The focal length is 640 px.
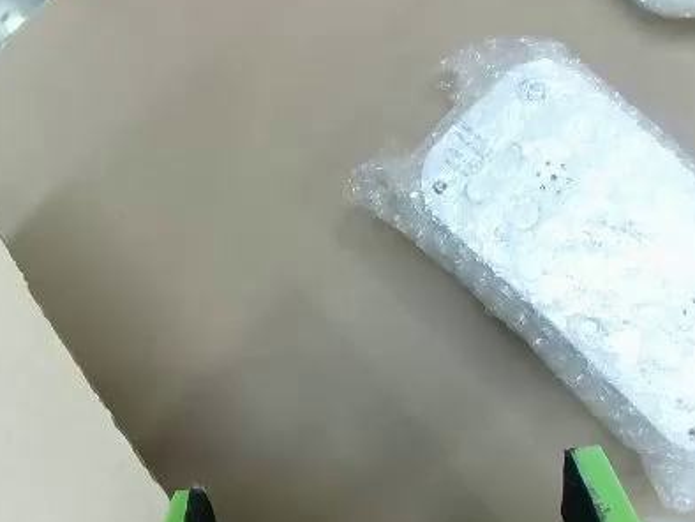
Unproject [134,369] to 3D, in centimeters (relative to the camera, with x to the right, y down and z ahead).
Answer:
(-9.3, 4.6, 26.4)

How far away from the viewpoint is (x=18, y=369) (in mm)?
153

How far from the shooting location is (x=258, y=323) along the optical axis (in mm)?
257

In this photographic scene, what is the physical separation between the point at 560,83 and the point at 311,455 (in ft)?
0.547

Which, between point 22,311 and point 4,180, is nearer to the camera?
point 22,311

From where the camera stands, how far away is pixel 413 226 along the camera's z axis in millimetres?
215

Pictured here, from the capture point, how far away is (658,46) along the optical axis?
24.5 cm

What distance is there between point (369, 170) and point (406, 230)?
0.049 metres

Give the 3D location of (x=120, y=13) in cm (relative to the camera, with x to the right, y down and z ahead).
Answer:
(-11.7, -12.9, 30.0)

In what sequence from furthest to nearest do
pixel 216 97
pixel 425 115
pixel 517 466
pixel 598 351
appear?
1. pixel 216 97
2. pixel 425 115
3. pixel 517 466
4. pixel 598 351

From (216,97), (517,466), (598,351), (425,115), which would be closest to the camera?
(598,351)

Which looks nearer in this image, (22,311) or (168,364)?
(22,311)

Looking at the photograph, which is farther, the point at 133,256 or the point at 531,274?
the point at 133,256

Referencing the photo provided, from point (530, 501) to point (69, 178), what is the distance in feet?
0.825

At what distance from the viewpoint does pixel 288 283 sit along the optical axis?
25.8cm

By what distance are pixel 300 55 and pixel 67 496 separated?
8.11 inches

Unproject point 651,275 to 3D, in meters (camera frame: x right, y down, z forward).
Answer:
(0.094, 0.004, 0.182)

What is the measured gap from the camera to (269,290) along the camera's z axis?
259 millimetres

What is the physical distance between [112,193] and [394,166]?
131 millimetres

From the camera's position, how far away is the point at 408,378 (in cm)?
24.2

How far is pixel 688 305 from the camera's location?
0.178m

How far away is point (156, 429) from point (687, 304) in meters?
0.212

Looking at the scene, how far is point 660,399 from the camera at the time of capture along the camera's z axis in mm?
175
